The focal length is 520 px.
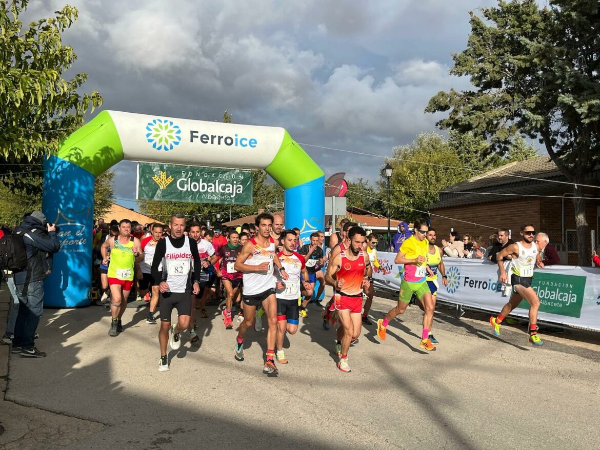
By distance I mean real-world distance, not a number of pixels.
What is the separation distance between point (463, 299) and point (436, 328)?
1.55 metres

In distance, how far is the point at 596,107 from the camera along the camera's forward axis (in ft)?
47.7

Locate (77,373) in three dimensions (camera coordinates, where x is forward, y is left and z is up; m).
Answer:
(6.02, 2.57, -1.72)

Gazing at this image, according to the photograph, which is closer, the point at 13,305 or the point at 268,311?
the point at 268,311

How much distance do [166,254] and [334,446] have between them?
128 inches

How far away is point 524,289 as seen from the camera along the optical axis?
25.8ft

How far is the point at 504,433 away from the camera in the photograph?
4234mm

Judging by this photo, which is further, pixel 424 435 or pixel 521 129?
pixel 521 129

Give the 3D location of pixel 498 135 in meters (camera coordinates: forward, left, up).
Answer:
(18.38, -6.97, 3.15)

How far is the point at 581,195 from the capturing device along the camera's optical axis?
1833 cm

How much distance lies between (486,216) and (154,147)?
654 inches

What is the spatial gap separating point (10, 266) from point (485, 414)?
560 centimetres

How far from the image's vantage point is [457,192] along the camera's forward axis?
26.1m

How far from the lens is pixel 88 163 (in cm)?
1086

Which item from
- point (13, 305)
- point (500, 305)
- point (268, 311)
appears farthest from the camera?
point (500, 305)

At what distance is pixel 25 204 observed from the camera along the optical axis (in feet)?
103

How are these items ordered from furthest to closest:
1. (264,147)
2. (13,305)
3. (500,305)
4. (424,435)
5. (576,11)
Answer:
(576,11), (264,147), (500,305), (13,305), (424,435)

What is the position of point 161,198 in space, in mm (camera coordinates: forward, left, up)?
(12461, 3308, 630)

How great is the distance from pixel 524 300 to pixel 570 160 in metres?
10.7

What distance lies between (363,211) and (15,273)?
4327 cm

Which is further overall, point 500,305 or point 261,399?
point 500,305

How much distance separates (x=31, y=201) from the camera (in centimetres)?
3089

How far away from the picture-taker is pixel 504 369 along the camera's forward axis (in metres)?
6.45
